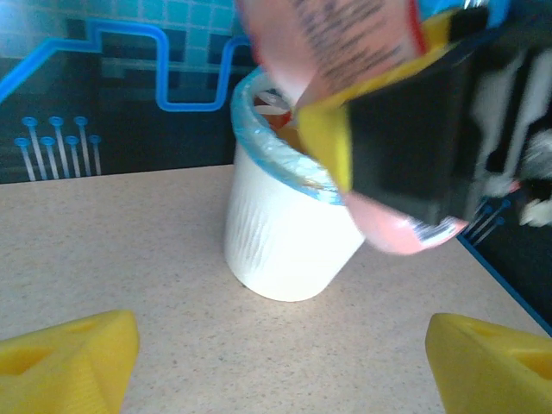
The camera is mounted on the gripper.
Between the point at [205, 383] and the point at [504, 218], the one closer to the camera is the point at [205, 383].
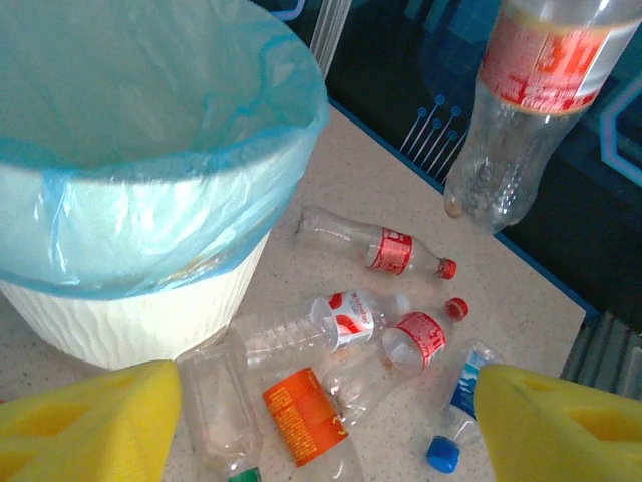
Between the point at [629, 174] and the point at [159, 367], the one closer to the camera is the point at [159, 367].
